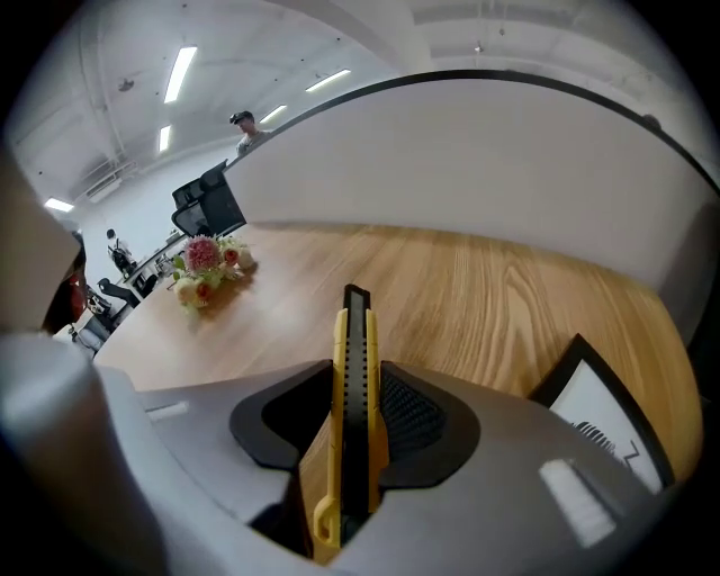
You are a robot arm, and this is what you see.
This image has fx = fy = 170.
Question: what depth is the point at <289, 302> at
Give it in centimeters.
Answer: I'd say 22 cm.

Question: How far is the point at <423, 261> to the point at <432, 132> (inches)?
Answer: Looks like 8 in.

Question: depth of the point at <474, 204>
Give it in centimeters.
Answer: Roughly 22 cm from the viewpoint.

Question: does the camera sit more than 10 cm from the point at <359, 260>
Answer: yes

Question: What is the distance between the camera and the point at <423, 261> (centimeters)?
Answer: Around 22 cm.

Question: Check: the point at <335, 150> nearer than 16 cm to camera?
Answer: no

